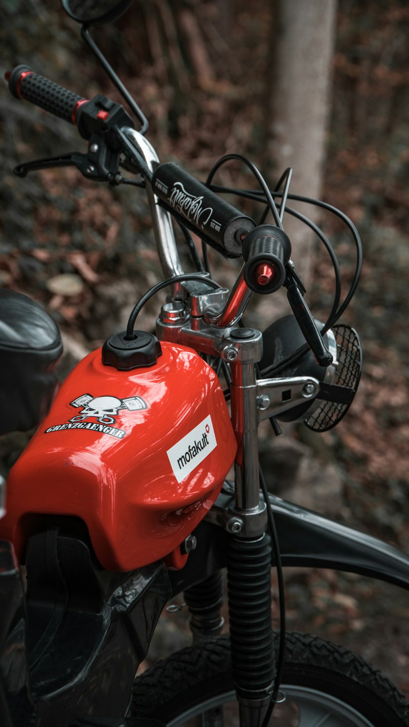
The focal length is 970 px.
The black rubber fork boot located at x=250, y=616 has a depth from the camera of 1256 millimeters.
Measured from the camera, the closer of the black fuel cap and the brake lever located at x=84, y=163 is the black fuel cap.
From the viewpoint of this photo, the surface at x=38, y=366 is 963 millimeters away.
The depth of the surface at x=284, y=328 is 1312 millimeters.
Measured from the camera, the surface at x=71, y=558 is 1101 millimeters away.
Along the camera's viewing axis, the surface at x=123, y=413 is 1112 millimeters out.
